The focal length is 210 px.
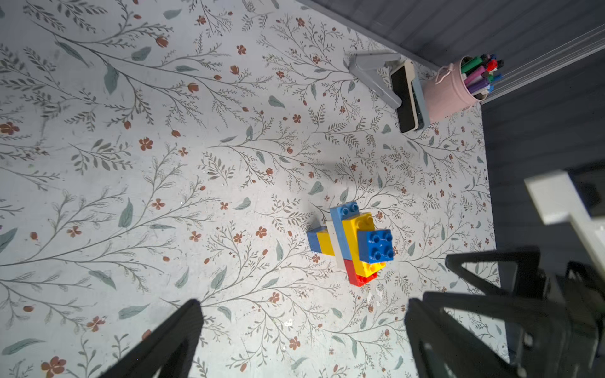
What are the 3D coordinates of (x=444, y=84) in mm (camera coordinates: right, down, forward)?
(302, -207, 445)

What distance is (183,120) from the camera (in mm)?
311

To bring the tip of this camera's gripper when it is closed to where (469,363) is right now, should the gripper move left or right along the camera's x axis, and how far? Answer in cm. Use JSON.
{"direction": "right", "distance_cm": 4.8}

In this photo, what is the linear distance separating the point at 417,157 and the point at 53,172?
2.049 ft

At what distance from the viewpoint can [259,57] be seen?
375 mm

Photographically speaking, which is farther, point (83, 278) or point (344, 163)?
point (344, 163)

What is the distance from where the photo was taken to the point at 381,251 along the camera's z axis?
226 millimetres

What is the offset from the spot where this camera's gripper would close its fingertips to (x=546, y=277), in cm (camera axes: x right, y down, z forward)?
(22.2, 2.5, 9.5)

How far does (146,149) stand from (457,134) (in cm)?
70.8

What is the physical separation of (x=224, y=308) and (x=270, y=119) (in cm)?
28.5

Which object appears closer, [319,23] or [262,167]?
[262,167]

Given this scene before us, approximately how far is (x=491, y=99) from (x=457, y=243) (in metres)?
0.484

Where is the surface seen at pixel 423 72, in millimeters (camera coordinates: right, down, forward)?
(326, -292, 564)

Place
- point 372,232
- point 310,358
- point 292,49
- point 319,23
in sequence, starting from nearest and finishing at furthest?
point 372,232, point 310,358, point 292,49, point 319,23

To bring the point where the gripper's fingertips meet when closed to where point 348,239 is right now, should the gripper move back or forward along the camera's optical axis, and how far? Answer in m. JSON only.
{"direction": "forward", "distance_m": 0.159}

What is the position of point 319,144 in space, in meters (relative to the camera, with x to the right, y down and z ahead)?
(0.035, -0.080, 0.400)

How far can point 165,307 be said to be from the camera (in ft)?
0.891

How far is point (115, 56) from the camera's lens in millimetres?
289

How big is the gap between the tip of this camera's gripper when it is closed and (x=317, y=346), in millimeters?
312

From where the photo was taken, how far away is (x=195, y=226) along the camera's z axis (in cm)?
29.8

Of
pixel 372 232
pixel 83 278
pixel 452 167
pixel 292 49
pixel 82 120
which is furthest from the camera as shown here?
pixel 452 167

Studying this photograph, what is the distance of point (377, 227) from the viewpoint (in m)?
0.426

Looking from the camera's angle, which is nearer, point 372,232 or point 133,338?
point 372,232

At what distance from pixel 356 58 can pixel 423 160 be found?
0.273 m

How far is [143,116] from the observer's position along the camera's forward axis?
0.292 meters

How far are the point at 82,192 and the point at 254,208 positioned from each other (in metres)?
0.209

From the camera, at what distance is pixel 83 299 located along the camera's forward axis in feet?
0.795
